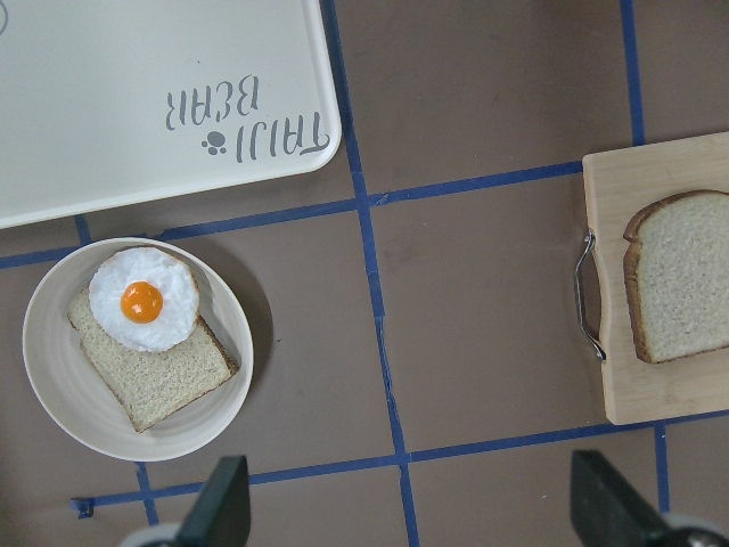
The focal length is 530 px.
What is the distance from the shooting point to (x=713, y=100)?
1.426ft

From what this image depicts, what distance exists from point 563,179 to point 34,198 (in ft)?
1.489

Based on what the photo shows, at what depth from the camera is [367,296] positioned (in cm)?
46.5

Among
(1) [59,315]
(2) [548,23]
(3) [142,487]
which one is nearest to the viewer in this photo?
(2) [548,23]

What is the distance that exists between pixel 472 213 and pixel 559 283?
0.099 metres

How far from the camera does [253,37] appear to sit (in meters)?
0.429

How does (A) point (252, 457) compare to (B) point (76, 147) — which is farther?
(A) point (252, 457)

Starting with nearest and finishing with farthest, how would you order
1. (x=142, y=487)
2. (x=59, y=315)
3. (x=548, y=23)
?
1. (x=548, y=23)
2. (x=59, y=315)
3. (x=142, y=487)

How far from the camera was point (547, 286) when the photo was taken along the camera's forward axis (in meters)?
0.462

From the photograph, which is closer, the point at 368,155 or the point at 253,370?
the point at 368,155

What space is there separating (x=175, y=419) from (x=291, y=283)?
0.550 ft

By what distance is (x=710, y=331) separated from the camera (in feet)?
1.440

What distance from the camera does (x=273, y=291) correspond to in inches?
18.35

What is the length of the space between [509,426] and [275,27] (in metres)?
0.402

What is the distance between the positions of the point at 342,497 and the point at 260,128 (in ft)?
1.131

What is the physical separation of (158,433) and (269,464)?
0.342 feet

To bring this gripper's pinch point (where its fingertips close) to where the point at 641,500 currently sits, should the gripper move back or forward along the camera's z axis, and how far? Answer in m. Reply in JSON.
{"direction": "back", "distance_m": 0.042}

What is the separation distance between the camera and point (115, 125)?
442 millimetres

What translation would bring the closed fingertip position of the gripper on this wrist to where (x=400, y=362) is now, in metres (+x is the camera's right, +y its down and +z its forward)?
(0.015, 0.024, 0.315)

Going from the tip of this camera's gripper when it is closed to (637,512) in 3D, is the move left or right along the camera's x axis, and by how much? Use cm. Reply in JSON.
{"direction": "right", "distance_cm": 4.6}

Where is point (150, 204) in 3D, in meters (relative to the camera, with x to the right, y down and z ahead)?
(-0.190, -0.056, 0.455)

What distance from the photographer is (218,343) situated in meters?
0.462

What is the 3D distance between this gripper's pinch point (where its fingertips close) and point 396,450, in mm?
347

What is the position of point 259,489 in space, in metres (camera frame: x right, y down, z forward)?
(-0.106, 0.208, 0.498)

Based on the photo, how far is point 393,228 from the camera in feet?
1.494

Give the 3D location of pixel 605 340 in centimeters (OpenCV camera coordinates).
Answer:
(20.4, 6.1, 45.9)

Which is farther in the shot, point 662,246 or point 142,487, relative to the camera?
point 142,487
